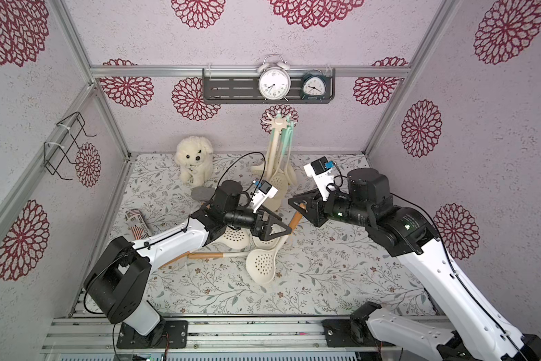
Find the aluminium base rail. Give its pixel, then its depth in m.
(292, 334), 0.771 m
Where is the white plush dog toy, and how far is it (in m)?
(193, 157), 0.981 m
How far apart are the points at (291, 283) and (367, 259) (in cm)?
29.5
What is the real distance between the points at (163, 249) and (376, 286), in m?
0.736
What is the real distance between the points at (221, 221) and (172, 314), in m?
0.380
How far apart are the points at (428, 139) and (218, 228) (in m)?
0.816
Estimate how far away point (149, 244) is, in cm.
49.3
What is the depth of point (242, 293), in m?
0.834
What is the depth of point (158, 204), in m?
1.051
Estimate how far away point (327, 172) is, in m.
0.556
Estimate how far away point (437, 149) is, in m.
0.872
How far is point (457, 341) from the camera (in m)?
0.479
